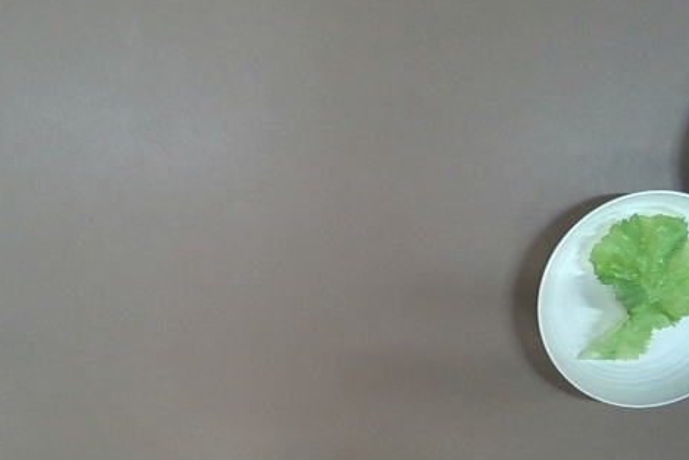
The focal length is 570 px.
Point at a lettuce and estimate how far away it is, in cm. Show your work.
Location: (649, 283)
Edges: (645, 350), (655, 214)
Size in pixels = √((655 - 645)² + (350 - 214)²) = 136 px
Actual size ≈ 14.2 cm
Depth = focal length × actual size / size in pixels = 570 × 14.2 / 136 = 59.5 cm
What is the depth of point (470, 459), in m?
0.641
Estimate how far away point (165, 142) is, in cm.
59.3
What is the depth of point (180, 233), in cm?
60.8
